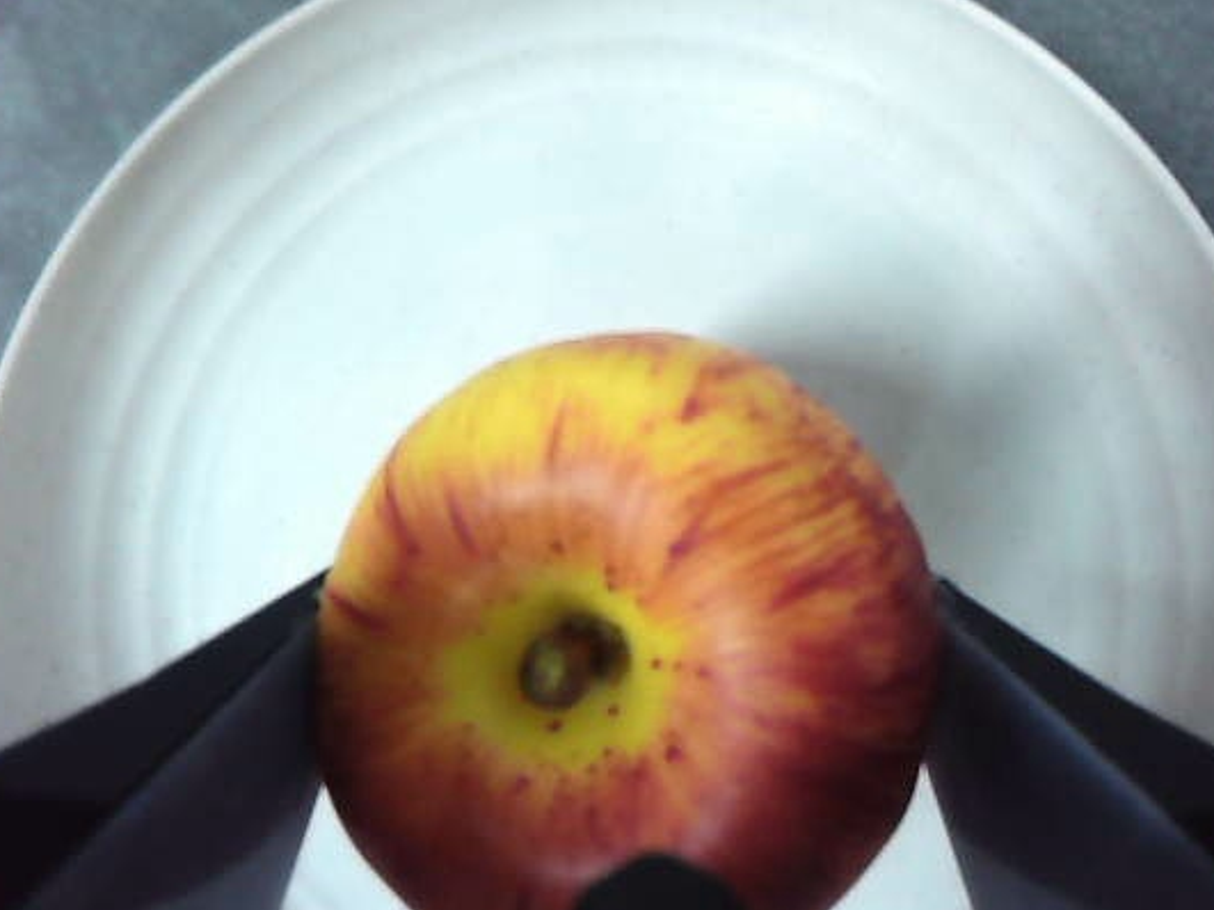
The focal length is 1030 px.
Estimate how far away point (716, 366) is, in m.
0.105
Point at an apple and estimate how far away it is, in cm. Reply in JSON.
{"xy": [629, 602], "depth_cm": 9.6}
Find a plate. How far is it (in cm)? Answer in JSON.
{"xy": [741, 133], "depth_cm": 17.2}
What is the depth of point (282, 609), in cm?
11.3
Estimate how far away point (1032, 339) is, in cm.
15.8
